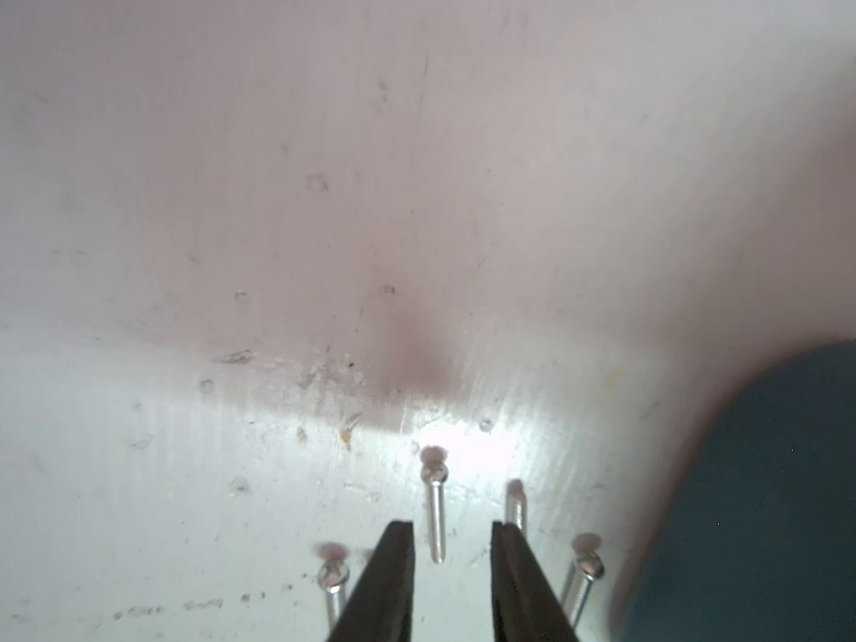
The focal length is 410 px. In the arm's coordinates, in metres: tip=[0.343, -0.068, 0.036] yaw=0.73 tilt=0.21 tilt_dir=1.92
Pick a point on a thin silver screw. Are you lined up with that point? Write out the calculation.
Thin silver screw: pixel (433, 475)
Spot straight below the gripper: (441, 469)
Error right in the picture: about -0.002 m
Error up in the picture: about -0.002 m
Picture right, in the arm's axes = (cos(yaw), sin(yaw)) = (cos(0.73), sin(0.73)) = (0.745, 0.667)
Picture up, in the arm's axes = (-sin(yaw), cos(yaw)) = (-0.667, 0.745)
Move = error right * picture right + error up * picture up = -0.002 * (0.745, 0.667) + (-0.002) * (-0.667, 0.745) = (0.000, -0.003) m
Target = tip + move = (0.343, -0.068) + (0.000, -0.003) = (0.343, -0.071) m
Distance to move = sqrt(0.000^2 + (-0.003)^2) = 0.003 m
Lined up (within 0.02 m)? 0.003 < 0.02, so yes
